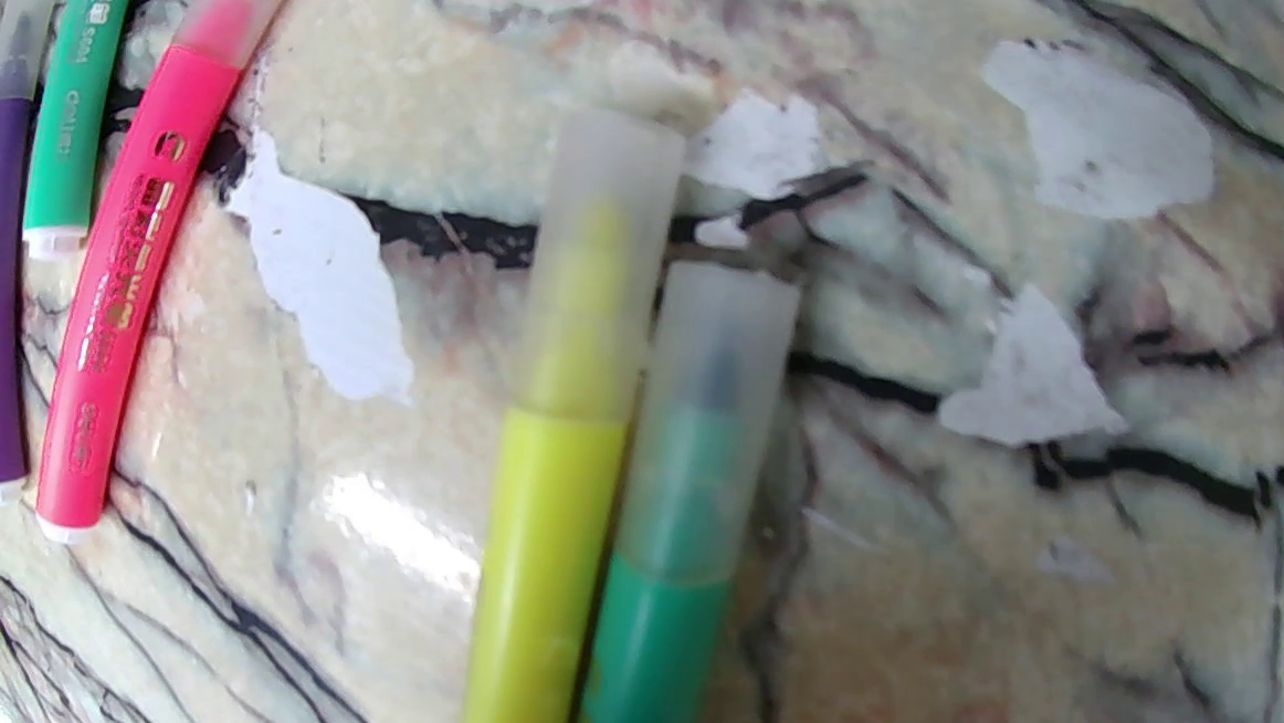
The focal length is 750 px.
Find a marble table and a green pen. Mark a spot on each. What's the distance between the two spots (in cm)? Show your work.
Marble table: at (1105, 556), depth: about 8.4 cm
Green pen: at (652, 646), depth: about 8.7 cm
Difference across the image: about 6.2 cm
Depth difference = 8.7 - 8.4 = 0.3 cm
Distance = sqrt(difference across the image^2 + depth difference^2) = sqrt(6.2^2 + 0.3^2) = 6.2 cm
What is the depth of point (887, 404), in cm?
8.8
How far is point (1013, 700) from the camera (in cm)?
9.0
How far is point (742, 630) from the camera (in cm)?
9.7
